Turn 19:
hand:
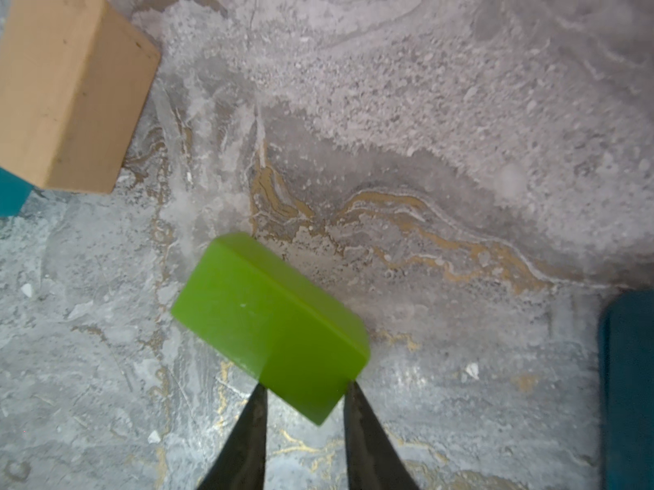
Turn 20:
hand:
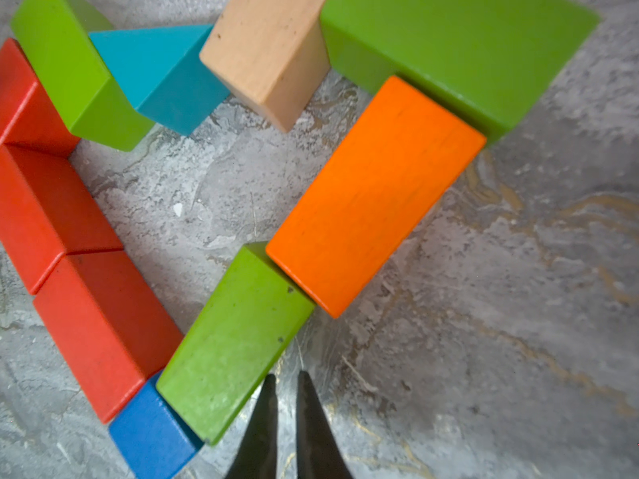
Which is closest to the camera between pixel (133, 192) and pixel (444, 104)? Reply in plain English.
That's pixel (444, 104).
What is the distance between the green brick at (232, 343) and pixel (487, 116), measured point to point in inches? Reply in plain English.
Best guess: 3.7 inches.
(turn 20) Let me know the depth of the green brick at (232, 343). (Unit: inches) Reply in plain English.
Looks like 3.4 inches.
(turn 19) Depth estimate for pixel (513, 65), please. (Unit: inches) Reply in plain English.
Maybe 4.2 inches.
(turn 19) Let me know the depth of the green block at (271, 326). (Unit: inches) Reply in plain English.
3.4 inches or so.
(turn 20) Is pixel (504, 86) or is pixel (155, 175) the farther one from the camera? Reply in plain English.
Pixel (155, 175) lies farther out.
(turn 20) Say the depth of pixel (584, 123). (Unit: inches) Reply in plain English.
I'd estimate 3.7 inches.
